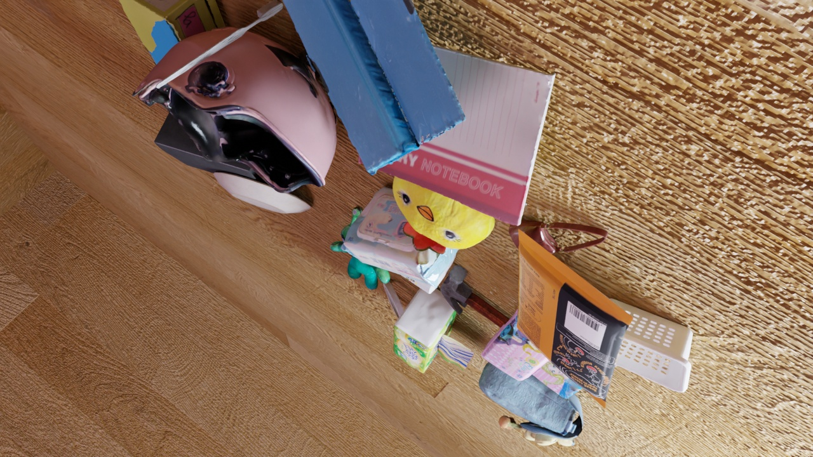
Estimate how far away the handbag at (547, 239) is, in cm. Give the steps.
Edges: (508, 230), (606, 237)
Actual size ≈ 11.3 cm
Size in pixels = √((606 - 508)² + (237 - 230)²) = 98 px
Focal length ≈ 580 px
Distance = focal length × actual size / size in pixels = 580 × 11.3 / 98 = 66.9 cm
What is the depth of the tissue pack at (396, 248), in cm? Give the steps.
Edges: (358, 214), (445, 277)
Actual size ≈ 14.9 cm
Size in pixels = √((445 - 358)² + (277 - 214)²) = 107 px
Distance = focal length × actual size / size in pixels = 580 × 14.9 / 107 = 80.8 cm
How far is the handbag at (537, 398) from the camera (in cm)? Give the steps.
Edges: (478, 380), (582, 429)
Actual size ≈ 19.9 cm
Size in pixels = √((582 - 478)² + (429 - 380)²) = 115 px
Distance = focal length × actual size / size in pixels = 580 × 19.9 / 115 = 100.4 cm
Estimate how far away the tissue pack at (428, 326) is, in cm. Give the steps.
Edges: (421, 290), (422, 373)
Actual size ≈ 15.6 cm
Size in pixels = √((422 - 421)² + (373 - 290)²) = 83 px
Distance = focal length × actual size / size in pixels = 580 × 15.6 / 83 = 109.0 cm
